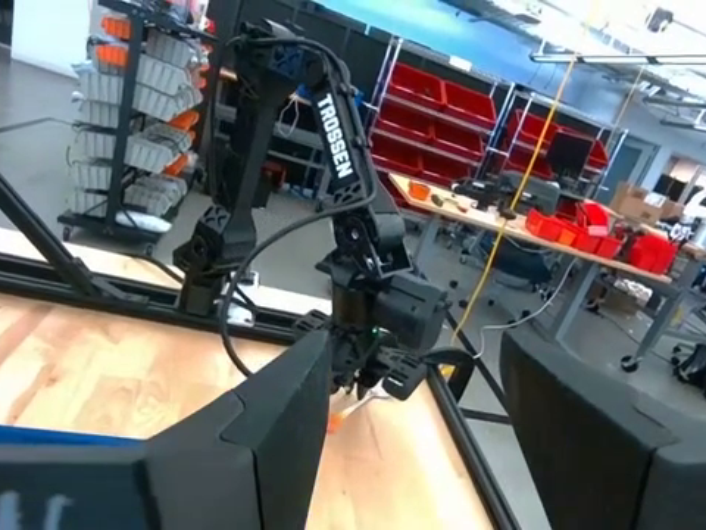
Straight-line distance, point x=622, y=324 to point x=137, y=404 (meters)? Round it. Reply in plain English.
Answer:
The Euclidean distance from point x=622, y=324 to point x=137, y=404 measures 4.4 metres.
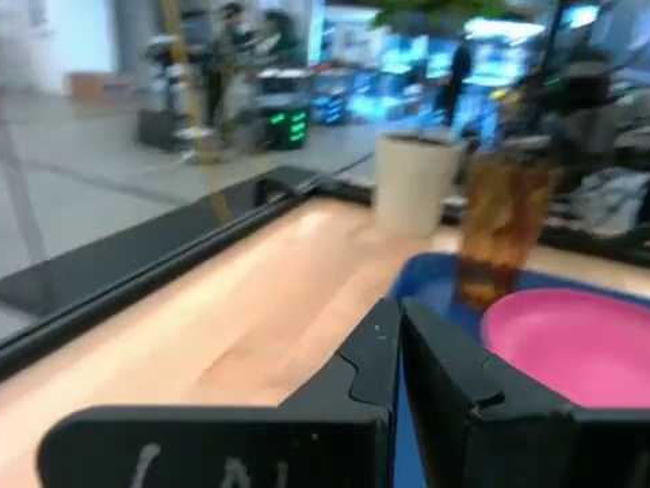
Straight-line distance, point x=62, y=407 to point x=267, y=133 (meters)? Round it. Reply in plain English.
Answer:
The Euclidean distance from point x=62, y=407 to point x=267, y=133 measures 5.0 metres.
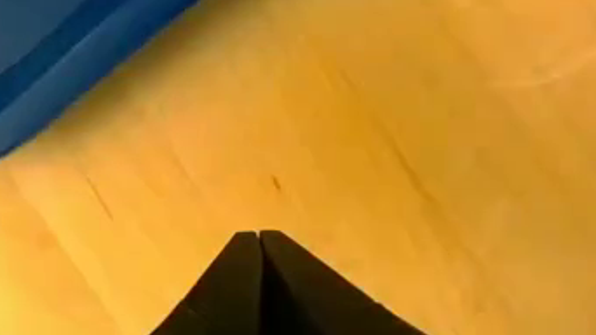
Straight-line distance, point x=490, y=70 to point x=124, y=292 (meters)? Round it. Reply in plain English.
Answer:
The Euclidean distance from point x=490, y=70 to point x=124, y=292 measures 0.1 metres.
